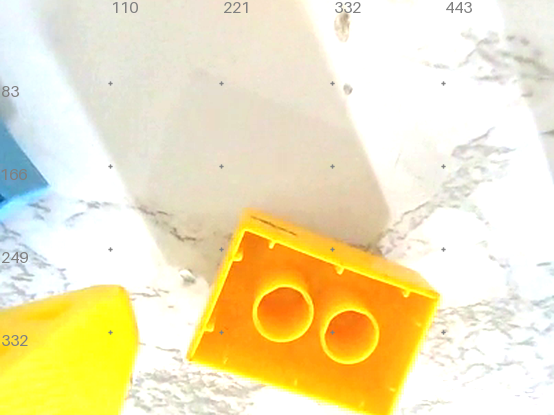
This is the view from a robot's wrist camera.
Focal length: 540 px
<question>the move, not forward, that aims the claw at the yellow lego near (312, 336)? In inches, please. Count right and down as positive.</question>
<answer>-0.5, 1.1</answer>
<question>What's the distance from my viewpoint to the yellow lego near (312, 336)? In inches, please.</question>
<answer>5.0</answer>
